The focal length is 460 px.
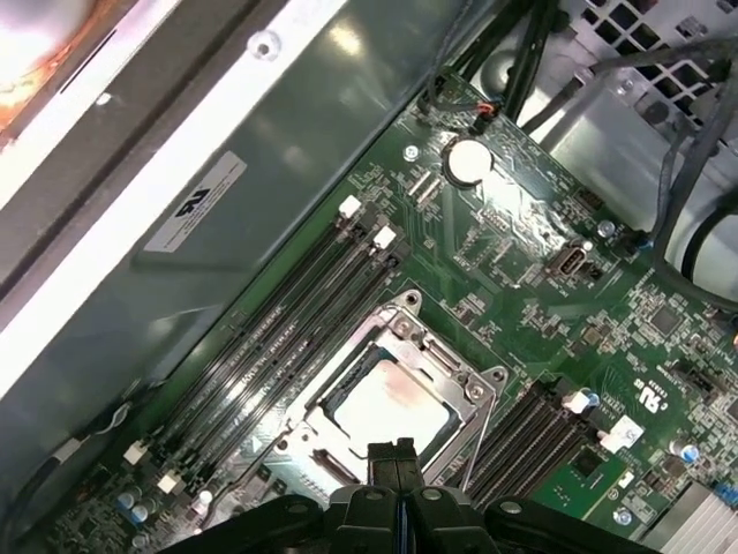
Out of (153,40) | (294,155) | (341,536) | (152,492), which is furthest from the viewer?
(152,492)

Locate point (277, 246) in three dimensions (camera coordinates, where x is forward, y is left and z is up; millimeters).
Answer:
(214, 42, 17)

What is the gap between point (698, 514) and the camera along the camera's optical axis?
0.691 ft

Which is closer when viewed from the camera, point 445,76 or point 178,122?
point 178,122

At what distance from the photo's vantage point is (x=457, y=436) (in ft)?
0.707

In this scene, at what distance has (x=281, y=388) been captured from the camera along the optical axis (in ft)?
0.716

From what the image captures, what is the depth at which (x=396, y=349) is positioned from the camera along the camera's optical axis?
213 millimetres

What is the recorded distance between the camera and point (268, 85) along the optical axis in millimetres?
70

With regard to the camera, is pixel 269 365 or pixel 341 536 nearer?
pixel 341 536

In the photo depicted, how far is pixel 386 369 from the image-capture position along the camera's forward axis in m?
0.212

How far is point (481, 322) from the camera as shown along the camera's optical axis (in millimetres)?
220

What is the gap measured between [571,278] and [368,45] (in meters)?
0.151

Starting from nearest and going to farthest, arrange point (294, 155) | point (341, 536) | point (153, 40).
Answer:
point (153, 40), point (341, 536), point (294, 155)

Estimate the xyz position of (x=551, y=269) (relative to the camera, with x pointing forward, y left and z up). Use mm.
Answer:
(219, -89, 6)

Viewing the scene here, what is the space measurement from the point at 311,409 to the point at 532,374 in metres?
0.107

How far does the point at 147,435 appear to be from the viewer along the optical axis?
209 millimetres

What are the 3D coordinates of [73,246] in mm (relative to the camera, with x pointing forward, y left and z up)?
(70, 45, 5)

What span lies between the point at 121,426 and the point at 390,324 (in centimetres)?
13.8

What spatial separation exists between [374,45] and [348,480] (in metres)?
0.184

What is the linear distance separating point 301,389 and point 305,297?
4.4cm

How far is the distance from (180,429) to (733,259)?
29.0 centimetres

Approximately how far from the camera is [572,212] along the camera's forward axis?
0.721 feet

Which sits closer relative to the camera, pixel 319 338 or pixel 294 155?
pixel 294 155
